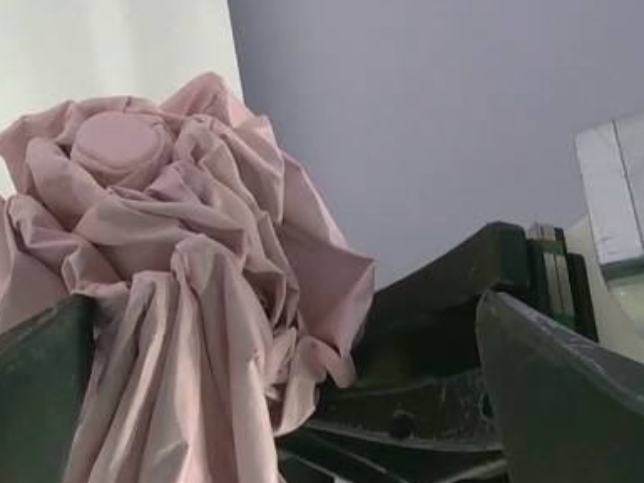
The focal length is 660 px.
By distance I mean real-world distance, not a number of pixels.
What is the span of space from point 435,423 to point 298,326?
4.8cm

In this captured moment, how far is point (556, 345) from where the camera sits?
0.109 m

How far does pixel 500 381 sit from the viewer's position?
0.133 metres

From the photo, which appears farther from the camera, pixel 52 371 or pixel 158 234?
pixel 158 234

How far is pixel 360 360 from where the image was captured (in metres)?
0.207

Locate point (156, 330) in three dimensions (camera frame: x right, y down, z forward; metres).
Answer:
(-0.036, 0.019, 0.138)

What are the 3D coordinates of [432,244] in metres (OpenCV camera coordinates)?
(0.134, 0.003, 0.803)

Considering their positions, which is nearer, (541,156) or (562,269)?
(562,269)

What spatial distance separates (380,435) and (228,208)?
0.086 m

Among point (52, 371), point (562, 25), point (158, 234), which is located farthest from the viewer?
point (562, 25)

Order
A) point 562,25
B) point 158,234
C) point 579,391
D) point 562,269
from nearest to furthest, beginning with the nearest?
point 579,391 → point 158,234 → point 562,269 → point 562,25

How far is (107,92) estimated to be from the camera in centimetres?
51.9

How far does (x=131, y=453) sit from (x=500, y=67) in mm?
678

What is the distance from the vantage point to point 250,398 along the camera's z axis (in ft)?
0.493

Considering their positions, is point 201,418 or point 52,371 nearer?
point 52,371

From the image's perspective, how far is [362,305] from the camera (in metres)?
0.200

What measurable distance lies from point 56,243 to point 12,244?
0.039 feet

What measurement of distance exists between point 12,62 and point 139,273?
0.351 m

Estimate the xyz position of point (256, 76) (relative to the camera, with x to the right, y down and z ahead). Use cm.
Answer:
(-8.3, -20.9, 81.2)

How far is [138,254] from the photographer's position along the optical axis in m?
0.151

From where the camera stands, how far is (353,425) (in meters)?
0.200

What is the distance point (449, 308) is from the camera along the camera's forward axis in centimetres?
19.1

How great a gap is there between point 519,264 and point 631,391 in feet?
0.298
